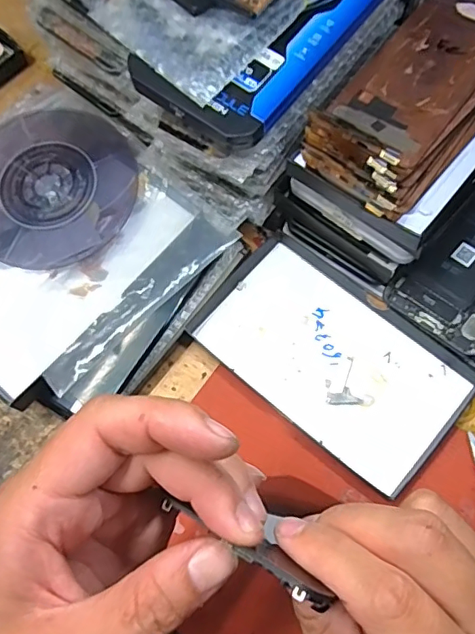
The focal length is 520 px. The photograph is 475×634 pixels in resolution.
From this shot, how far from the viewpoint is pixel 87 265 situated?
371mm

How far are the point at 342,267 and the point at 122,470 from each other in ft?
0.80

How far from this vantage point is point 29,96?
430 mm

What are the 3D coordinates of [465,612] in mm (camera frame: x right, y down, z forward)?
(74, 96, 157)

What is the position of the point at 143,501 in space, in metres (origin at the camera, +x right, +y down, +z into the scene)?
(-0.036, 0.071, 0.199)

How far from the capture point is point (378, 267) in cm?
35.6

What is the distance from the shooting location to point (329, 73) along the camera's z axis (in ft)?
1.09

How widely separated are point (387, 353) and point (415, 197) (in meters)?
0.11

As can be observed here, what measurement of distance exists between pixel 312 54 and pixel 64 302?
219mm

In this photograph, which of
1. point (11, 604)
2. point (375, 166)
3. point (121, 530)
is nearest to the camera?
point (11, 604)

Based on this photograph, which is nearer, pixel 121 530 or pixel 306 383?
pixel 121 530

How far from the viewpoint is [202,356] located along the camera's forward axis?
0.38m

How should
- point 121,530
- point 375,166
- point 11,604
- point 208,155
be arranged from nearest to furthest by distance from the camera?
point 11,604, point 121,530, point 375,166, point 208,155

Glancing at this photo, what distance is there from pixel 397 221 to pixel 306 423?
13.9cm

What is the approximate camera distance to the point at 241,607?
30.0cm

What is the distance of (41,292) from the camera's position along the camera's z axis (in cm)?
36.9

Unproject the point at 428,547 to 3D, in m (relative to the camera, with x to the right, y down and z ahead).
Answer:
(0.062, 0.075, 0.160)

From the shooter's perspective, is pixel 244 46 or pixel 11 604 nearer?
pixel 11 604

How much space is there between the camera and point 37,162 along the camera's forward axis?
1.280ft

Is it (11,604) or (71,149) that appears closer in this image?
(11,604)

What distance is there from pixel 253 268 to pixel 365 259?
81 mm

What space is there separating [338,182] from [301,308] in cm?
10.1

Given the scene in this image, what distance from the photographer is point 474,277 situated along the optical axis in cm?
34.7
